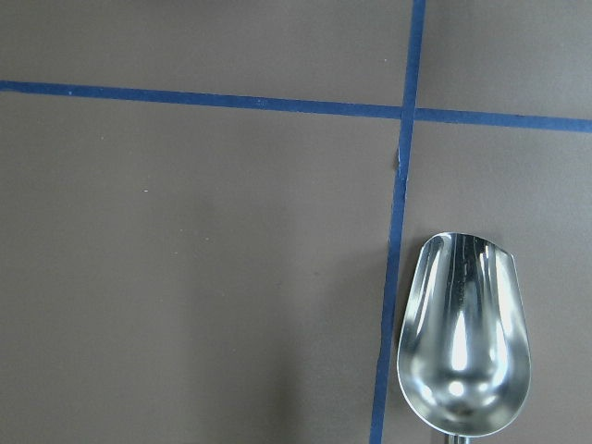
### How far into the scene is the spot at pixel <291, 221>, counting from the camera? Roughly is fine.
14 inches

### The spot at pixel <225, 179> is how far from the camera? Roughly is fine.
14 inches

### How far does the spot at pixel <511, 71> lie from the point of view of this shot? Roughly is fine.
13 inches

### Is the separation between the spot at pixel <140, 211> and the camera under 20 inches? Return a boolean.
true

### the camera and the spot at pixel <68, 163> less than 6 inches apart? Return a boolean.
false

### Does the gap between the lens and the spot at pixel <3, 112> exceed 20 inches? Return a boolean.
false

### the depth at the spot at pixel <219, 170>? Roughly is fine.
14 inches

